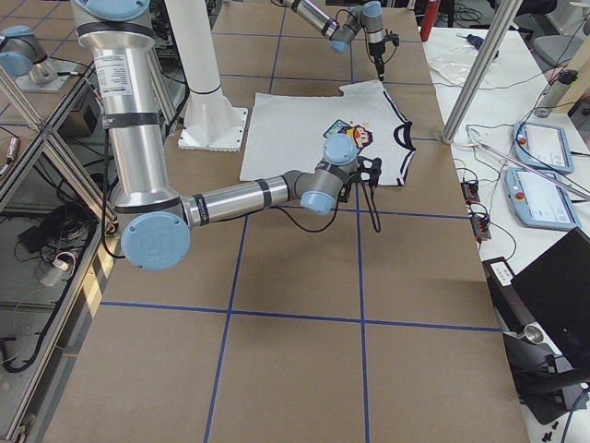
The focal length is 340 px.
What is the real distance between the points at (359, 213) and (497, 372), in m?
0.617
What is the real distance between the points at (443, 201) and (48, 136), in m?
1.739
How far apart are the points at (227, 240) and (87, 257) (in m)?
1.225
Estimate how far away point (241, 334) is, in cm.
98.3
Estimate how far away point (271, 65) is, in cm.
177.1
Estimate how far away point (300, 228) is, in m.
1.184
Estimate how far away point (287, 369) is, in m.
0.931
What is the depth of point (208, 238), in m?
1.168
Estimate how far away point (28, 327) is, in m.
1.713
